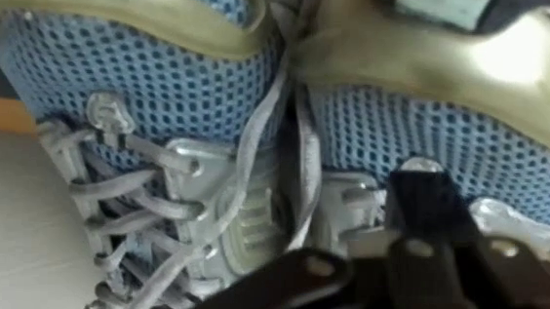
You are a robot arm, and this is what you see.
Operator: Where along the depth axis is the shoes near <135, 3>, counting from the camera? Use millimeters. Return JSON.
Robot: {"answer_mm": 159}
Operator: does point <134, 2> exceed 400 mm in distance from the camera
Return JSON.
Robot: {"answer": false}
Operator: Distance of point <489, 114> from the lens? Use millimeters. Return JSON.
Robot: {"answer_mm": 173}
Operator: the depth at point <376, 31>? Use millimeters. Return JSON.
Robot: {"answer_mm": 174}
